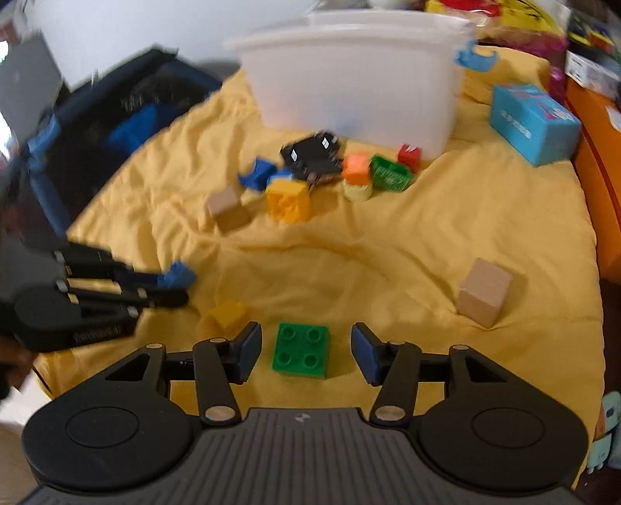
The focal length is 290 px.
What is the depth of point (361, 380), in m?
0.164
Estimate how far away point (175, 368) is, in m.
0.081
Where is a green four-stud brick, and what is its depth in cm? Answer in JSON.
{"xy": [301, 350], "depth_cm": 15.9}
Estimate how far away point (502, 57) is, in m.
0.271
